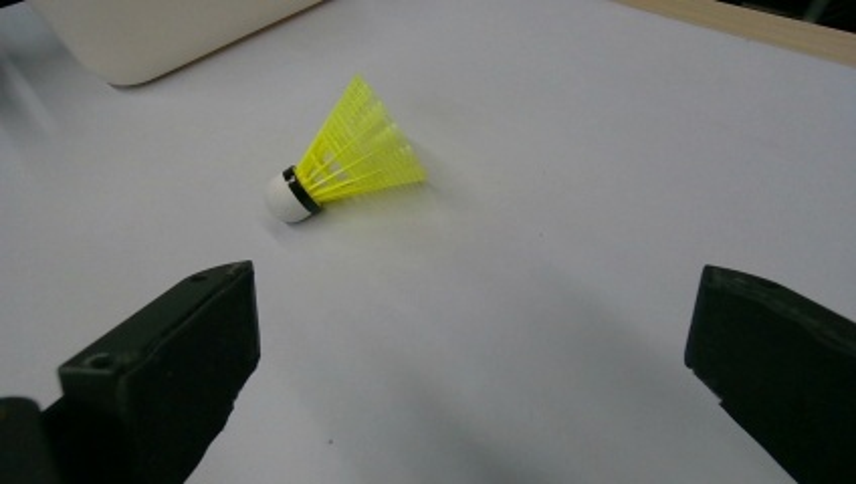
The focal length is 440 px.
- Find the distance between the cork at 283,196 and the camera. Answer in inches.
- 8.7 in
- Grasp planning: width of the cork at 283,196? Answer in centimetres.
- 2.2 cm
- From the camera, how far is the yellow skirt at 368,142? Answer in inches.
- 8.3 in
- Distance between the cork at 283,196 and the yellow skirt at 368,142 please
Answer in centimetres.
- 5.2 cm
